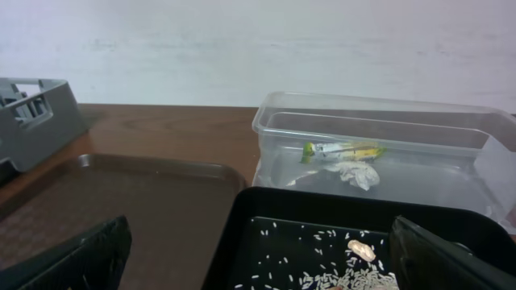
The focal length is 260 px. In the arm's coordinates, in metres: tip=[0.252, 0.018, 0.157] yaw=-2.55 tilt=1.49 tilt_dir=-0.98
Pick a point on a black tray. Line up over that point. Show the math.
Black tray: pixel (344, 214)
Where the gripper would land: below the image
Offset right in the image ~ 0.094 m
Offset up in the image ~ 0.157 m
Image right, in the arm's axes = (cos(yaw), sin(yaw)) = (cos(-2.55), sin(-2.55)) = (-0.830, -0.558)
Image up, in the arm's axes = (-sin(yaw), cos(yaw)) = (0.558, -0.830)
Move = offset right * image right + offset up * image up = 0.094 * (-0.830, -0.558) + 0.157 * (0.558, -0.830) = (0.010, -0.183) m
Target = tip + move = (0.252, 0.018) + (0.010, -0.183) = (0.262, -0.165) m
Distance to move = sqrt(0.010**2 + (-0.183)**2) = 0.183 m
Lined up to begin with (within 0.02 m)? 0.183 >= 0.02, so no
